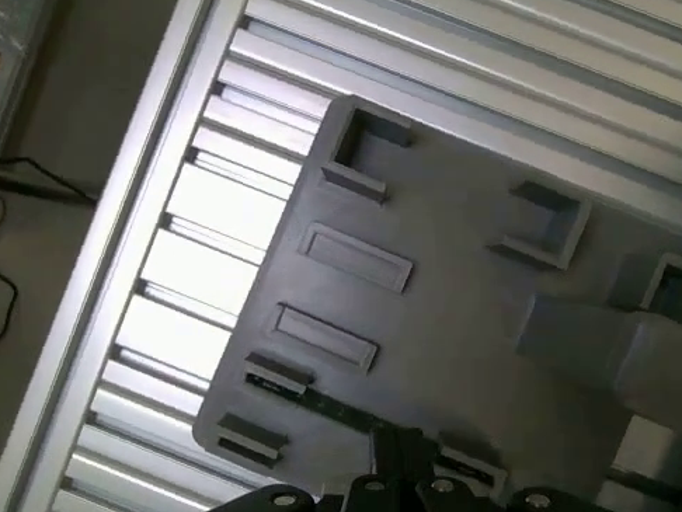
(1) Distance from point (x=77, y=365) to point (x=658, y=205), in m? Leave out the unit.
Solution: 0.339
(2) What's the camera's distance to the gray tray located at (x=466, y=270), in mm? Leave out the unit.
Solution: 295
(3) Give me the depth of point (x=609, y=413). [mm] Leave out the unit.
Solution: 292
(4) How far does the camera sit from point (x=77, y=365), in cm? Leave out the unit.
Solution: 31.8
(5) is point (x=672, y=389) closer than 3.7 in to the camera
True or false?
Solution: false
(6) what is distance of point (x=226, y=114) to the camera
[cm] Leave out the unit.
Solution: 31.3
